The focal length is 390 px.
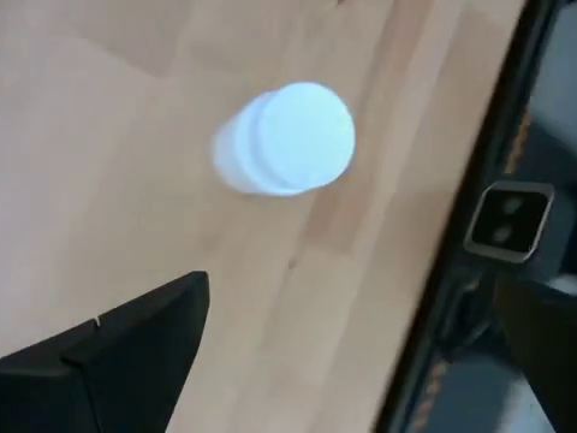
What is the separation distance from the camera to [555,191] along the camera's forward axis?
20.3cm

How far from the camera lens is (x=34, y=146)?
15.8 cm

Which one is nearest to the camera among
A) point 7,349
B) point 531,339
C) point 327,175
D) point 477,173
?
point 531,339

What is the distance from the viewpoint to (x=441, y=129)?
24.0 cm

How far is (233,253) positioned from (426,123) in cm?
14.0

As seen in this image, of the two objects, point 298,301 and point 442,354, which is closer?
point 298,301

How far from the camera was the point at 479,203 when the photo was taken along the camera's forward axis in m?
0.24

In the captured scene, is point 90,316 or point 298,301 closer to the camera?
point 90,316

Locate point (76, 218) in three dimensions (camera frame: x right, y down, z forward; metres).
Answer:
(-0.089, 0.001, 0.165)

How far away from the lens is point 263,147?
0.414 feet

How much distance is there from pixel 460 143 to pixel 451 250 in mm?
69

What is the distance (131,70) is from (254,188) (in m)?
0.07

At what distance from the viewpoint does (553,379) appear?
7.9cm

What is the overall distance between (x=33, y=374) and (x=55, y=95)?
143 millimetres

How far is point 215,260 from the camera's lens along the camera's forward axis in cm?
18.9

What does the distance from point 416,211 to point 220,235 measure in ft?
0.40

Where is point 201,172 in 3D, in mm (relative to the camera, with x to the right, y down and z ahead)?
(-41, -20, 184)

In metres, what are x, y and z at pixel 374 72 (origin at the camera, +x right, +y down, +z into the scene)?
(0.049, -0.081, 0.218)

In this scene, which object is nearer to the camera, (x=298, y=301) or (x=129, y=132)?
(x=129, y=132)

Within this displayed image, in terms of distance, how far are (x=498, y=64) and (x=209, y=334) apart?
25.0cm

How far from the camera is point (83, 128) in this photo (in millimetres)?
164

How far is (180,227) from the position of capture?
182mm

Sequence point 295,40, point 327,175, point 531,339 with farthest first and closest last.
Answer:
1. point 295,40
2. point 327,175
3. point 531,339
